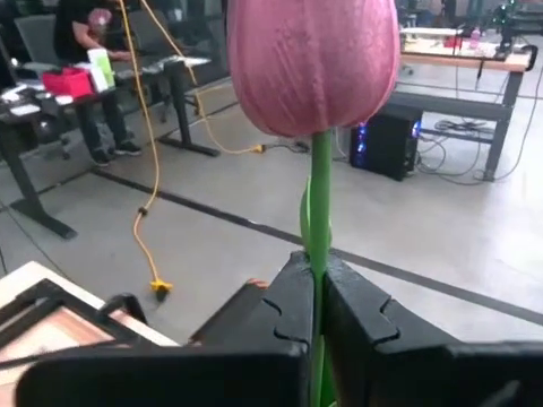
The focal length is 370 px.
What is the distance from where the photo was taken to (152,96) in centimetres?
399.9

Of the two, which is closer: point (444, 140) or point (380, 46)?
point (380, 46)

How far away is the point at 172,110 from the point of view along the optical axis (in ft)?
13.67

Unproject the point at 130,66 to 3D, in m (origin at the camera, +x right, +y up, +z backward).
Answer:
(-0.989, 0.968, -2.607)

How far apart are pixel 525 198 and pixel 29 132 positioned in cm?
398.6

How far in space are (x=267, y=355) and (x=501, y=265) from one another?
228.5cm

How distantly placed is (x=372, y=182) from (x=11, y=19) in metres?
3.03

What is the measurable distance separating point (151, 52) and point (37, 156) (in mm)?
1392

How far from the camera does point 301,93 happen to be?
83 millimetres

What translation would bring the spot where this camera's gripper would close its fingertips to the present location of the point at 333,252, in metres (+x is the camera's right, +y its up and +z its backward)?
(0.342, -0.264, -1.985)

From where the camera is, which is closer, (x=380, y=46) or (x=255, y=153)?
(x=380, y=46)

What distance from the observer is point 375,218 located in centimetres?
235.3

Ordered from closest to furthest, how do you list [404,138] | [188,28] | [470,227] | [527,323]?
[527,323]
[470,227]
[404,138]
[188,28]

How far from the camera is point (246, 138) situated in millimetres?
3491

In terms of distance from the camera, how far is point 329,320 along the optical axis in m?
0.09

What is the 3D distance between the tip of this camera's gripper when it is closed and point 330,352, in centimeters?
2.8

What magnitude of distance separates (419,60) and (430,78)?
148.1 cm

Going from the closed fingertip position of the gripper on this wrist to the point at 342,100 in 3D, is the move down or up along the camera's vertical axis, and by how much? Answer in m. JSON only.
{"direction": "up", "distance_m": 0.043}

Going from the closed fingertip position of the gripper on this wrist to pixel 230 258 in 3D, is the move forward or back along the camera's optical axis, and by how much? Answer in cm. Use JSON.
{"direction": "forward", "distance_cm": 198.4}

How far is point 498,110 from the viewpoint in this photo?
2.45m

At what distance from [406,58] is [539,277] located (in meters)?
1.66

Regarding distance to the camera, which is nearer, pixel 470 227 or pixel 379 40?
pixel 379 40

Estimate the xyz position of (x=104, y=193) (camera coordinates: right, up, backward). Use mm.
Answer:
(-1242, 72, -2774)

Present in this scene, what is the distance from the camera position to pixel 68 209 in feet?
8.60

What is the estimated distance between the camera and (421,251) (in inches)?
80.80

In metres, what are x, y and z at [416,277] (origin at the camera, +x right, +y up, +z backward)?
(0.764, -0.388, -1.886)

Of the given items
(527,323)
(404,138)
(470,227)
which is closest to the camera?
(527,323)
